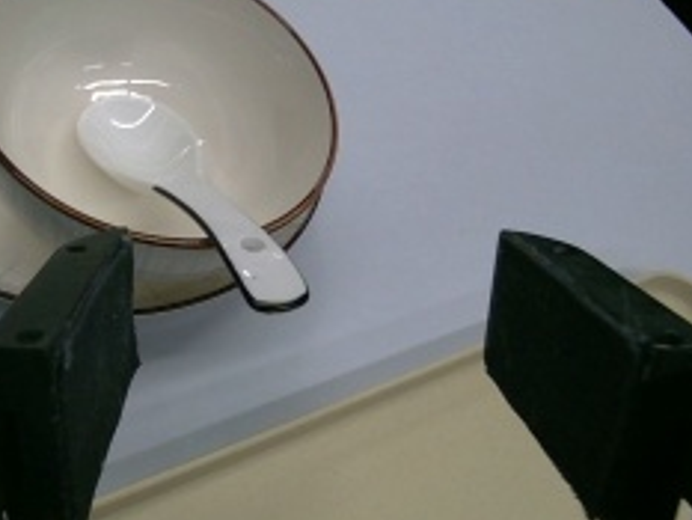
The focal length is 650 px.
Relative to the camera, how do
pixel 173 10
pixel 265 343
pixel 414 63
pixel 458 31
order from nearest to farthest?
pixel 173 10
pixel 265 343
pixel 414 63
pixel 458 31

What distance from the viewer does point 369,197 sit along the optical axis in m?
0.306

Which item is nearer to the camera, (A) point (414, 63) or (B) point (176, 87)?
(B) point (176, 87)

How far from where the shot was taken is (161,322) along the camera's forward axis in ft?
0.757

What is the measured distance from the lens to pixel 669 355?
2.96 inches

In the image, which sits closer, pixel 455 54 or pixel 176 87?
pixel 176 87

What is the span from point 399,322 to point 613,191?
0.582 ft

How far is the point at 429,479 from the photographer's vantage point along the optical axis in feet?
0.801

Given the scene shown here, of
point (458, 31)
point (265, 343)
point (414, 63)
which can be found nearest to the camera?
point (265, 343)

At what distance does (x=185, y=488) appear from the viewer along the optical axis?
0.202 m

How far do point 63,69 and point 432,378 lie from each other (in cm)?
17.9

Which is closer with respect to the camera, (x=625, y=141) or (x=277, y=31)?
(x=277, y=31)

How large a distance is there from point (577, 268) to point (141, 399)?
0.543ft

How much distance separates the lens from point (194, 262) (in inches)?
7.28

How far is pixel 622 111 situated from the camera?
0.431 m

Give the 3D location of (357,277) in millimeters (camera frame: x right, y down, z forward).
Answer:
(4, 8, 281)

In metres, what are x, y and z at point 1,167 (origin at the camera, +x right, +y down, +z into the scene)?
(-0.090, -0.024, 0.158)

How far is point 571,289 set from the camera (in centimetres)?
8.8

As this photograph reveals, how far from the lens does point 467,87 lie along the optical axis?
378mm

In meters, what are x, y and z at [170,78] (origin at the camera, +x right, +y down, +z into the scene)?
(-0.063, -0.065, 0.225)

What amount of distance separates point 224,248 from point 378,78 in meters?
0.212

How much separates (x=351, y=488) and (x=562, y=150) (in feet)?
0.801

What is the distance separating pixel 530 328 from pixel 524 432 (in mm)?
192
